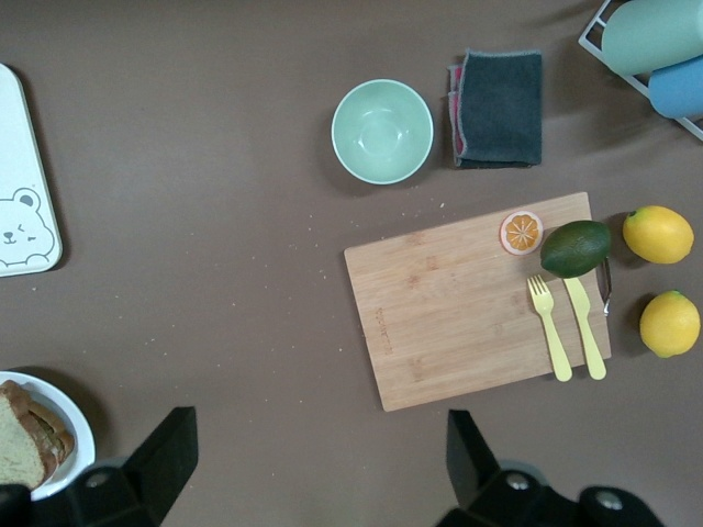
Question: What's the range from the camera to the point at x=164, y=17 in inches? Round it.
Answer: Roughly 21 in

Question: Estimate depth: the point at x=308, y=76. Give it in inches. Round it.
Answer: Roughly 21 in

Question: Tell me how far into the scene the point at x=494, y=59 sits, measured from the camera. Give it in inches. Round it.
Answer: Roughly 21 in

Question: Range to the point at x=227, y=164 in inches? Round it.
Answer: Roughly 22 in

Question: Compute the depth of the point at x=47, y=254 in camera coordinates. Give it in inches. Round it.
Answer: Roughly 22 in

